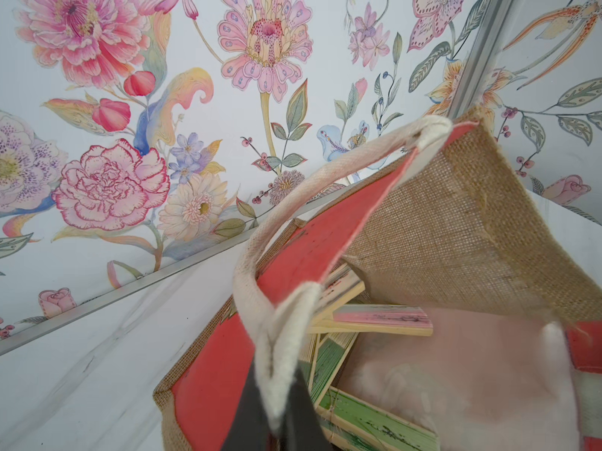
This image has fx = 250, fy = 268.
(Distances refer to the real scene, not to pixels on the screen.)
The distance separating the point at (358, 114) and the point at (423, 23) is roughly 17.7 centimeters.
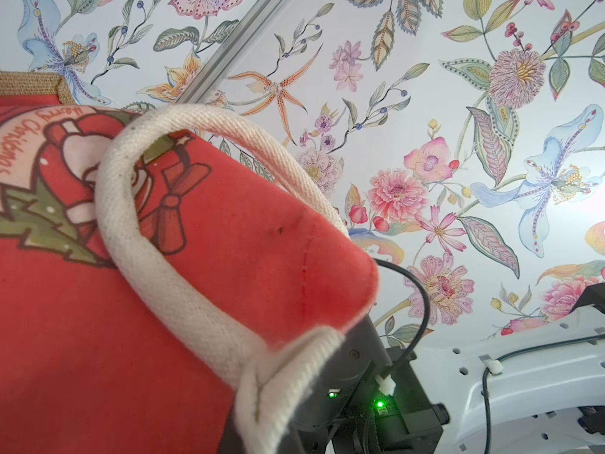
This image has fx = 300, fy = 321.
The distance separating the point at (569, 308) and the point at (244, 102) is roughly 81.3 centimeters.
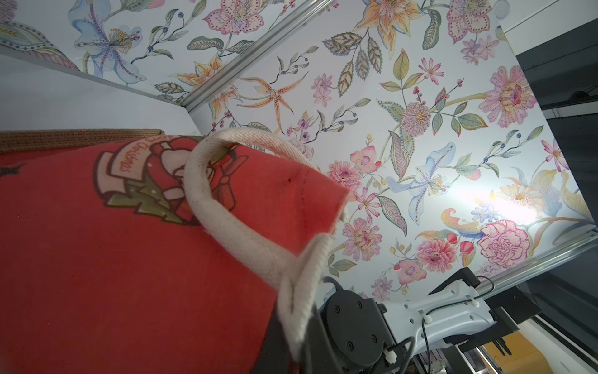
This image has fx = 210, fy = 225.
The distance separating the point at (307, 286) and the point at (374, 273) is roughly 79.9 centimeters.
